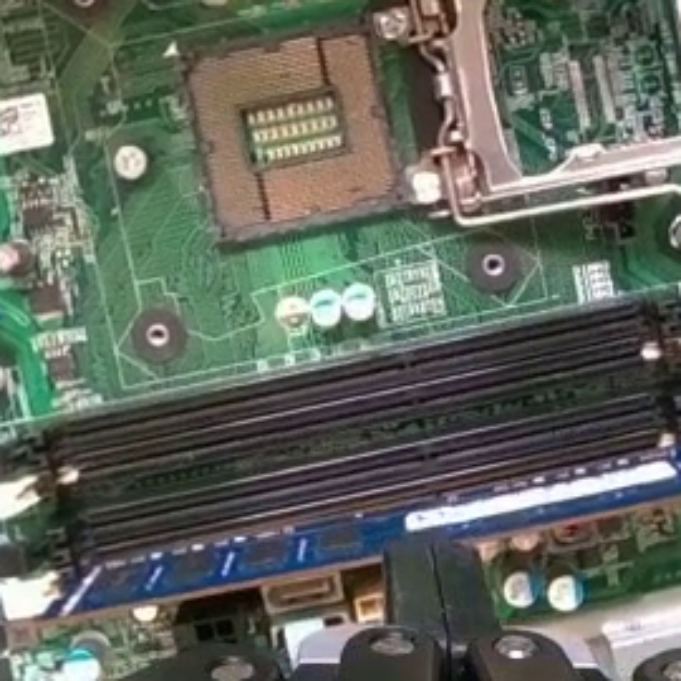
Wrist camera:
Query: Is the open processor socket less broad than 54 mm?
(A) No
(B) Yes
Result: B
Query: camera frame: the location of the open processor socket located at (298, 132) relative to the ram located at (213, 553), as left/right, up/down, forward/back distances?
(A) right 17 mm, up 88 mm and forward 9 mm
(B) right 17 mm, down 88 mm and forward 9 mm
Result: A
